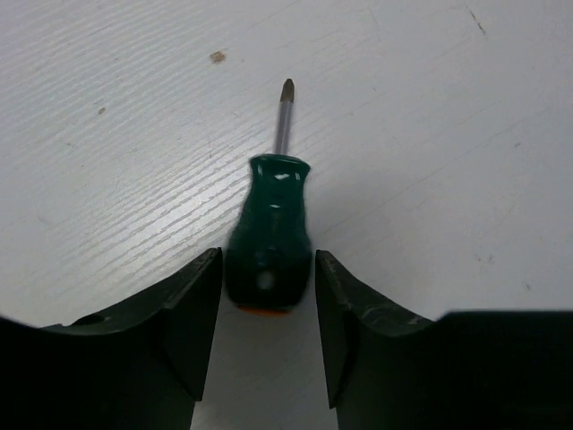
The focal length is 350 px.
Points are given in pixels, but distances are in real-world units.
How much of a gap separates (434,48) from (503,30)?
0.038 metres

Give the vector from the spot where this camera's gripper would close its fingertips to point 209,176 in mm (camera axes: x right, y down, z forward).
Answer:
(-26, -35, 5)

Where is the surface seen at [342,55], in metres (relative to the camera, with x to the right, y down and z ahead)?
(0.029, -0.076, 0.163)

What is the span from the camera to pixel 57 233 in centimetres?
14.7

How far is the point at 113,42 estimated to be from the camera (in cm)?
15.2

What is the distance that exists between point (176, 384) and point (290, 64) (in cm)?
13.7

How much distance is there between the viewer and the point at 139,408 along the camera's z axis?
0.231 feet

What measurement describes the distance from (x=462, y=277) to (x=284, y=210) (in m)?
0.092

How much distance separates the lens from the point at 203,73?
0.156 metres

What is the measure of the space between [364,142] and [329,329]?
3.68 inches

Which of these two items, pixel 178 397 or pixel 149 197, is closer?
pixel 178 397

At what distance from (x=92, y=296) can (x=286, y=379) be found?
9.1 centimetres

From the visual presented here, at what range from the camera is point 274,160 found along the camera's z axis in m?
0.147

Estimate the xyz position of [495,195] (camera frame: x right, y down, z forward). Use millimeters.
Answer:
(104, -11, 167)

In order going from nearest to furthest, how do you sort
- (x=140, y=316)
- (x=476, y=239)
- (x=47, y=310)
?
(x=140, y=316) < (x=47, y=310) < (x=476, y=239)

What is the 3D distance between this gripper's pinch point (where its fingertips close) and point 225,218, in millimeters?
26

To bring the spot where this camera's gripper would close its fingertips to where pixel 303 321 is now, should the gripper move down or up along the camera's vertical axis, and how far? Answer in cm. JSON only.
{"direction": "down", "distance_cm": 2.9}

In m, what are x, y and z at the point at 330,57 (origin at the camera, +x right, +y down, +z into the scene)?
(0.024, -0.074, 0.162)

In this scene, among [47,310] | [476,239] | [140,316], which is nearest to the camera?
[140,316]

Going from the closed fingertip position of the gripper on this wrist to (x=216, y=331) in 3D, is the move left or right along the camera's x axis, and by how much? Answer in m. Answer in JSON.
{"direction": "left", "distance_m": 0.022}

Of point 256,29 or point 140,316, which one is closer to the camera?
point 140,316

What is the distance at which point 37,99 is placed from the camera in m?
0.148

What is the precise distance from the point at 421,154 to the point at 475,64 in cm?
5.4

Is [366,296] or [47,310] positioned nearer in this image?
[366,296]

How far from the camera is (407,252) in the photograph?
0.162 m

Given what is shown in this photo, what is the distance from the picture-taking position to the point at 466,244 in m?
0.165

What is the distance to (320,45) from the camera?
0.162 metres
